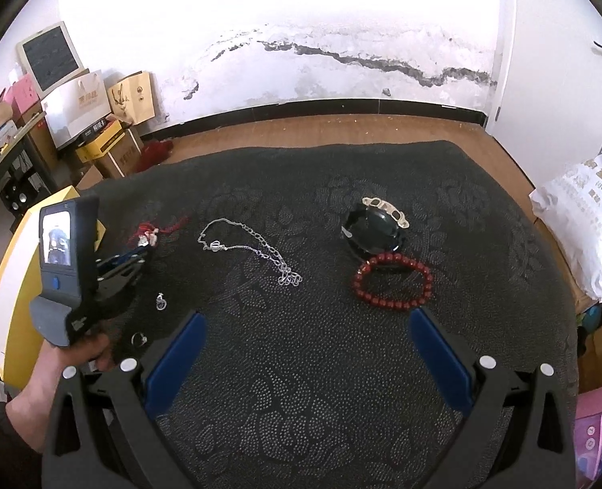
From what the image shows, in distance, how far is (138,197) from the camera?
368 millimetres

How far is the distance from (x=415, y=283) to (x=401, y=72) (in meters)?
1.457

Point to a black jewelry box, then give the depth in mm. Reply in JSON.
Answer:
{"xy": [376, 229], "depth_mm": 233}

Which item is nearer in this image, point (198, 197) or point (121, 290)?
point (121, 290)

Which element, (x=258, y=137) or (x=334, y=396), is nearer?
(x=334, y=396)

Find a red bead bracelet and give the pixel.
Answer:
(392, 285)

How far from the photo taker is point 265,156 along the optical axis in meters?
0.379

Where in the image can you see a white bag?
(581, 221)

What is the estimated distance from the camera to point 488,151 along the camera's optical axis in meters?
1.071

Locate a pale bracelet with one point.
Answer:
(386, 208)

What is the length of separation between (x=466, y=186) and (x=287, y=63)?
129.9cm

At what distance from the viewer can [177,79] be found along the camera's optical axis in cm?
115.0

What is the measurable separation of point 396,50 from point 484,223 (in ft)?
4.407

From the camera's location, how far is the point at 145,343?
213 millimetres

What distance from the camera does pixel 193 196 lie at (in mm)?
343

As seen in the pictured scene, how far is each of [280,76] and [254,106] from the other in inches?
10.28

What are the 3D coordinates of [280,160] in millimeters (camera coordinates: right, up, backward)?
(-32, 130, -367)

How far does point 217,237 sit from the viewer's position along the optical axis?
11.34 inches

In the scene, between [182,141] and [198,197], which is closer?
[198,197]

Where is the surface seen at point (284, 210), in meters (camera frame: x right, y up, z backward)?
(-0.020, 0.042, -0.301)

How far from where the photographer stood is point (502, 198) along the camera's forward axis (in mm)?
277
